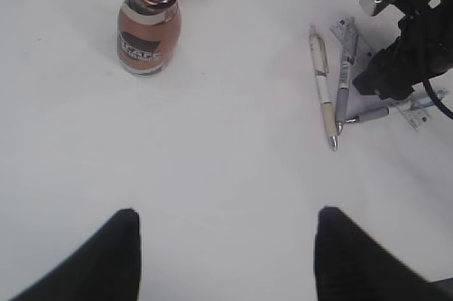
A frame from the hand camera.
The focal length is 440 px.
The hand-frame displacement from the fingertips to the bottle is 2.5 in to the left, 0.9 in up and 10.5 in forward.
